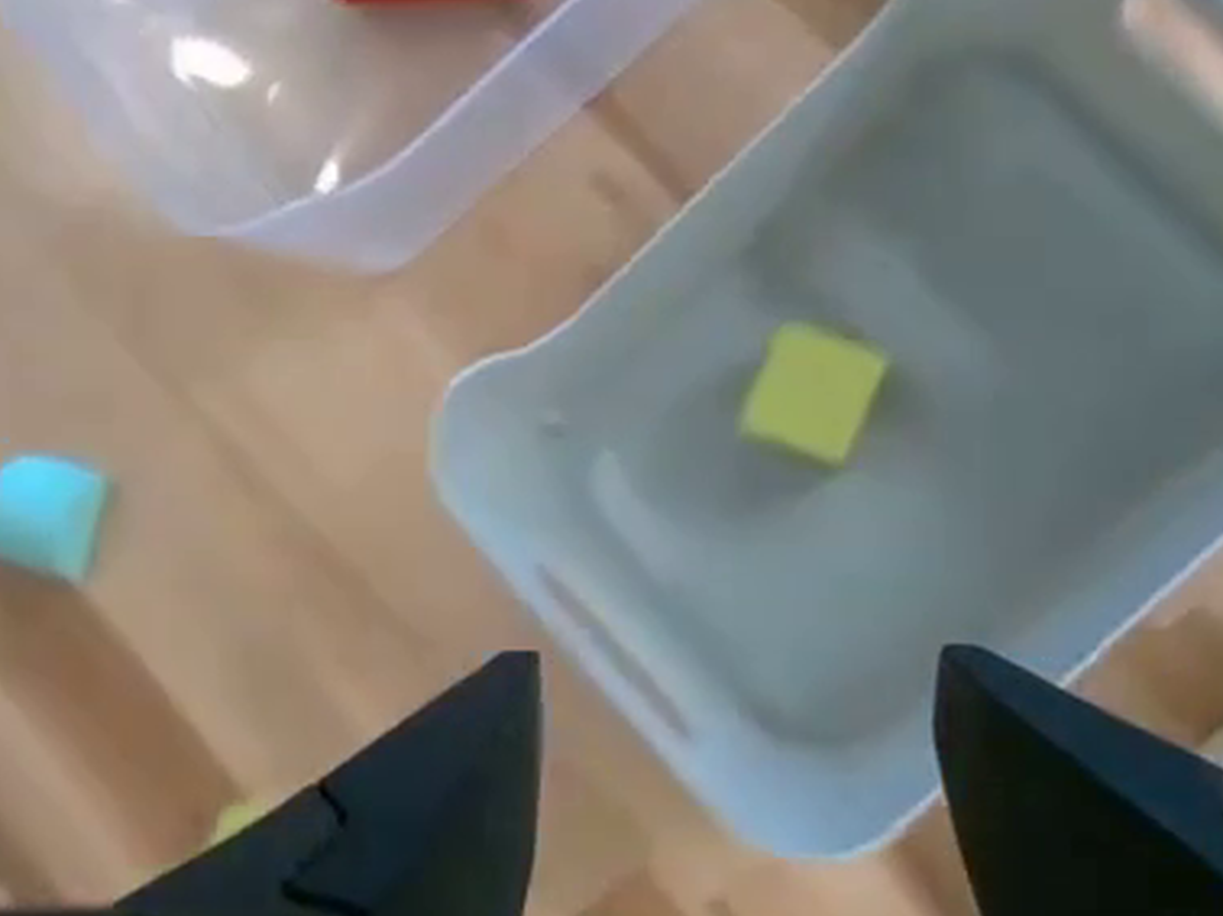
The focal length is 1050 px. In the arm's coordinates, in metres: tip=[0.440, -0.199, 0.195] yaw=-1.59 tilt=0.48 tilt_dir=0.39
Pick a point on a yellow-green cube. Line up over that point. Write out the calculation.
Yellow-green cube: at (816, 390)
Spot straight below the gripper: (827, 629)
Gap right in the picture ≈ -0.001 m
Gap up in the picture ≈ 0.064 m
Picture right, in the arm's axes = (cos(yaw), sin(yaw)) = (cos(-1.59), sin(-1.59)) = (-0.019, -1.000)
Picture up, in the arm's axes = (-sin(yaw), cos(yaw)) = (1.000, -0.019)
Move = gap right × picture right + gap up × picture up = -0.001 × (-0.019, -1.000) + 0.064 × (1.000, -0.019) = (0.064, 0.000) m
Goal = tip + move = (0.440, -0.199) + (0.064, 0.000) = (0.504, -0.199) m
Length of the move = √(0.064² + 0.000²) = 0.064 m
Lined up before moving (within 0.02 m)? 0.064 ≥ 0.02, so no
